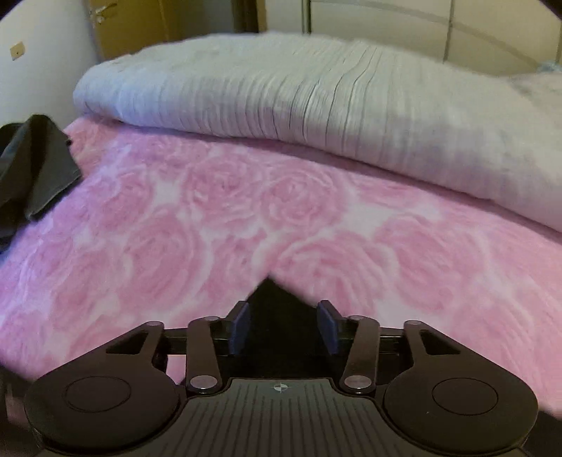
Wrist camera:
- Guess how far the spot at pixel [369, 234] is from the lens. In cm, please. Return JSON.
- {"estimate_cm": 24.5}
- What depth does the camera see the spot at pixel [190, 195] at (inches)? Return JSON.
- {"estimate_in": 11.5}
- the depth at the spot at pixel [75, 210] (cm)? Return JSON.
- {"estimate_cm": 30.3}
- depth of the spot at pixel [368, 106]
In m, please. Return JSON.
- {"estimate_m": 0.258}
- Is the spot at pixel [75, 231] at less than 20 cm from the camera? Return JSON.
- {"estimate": false}
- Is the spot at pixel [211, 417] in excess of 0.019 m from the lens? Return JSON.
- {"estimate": true}
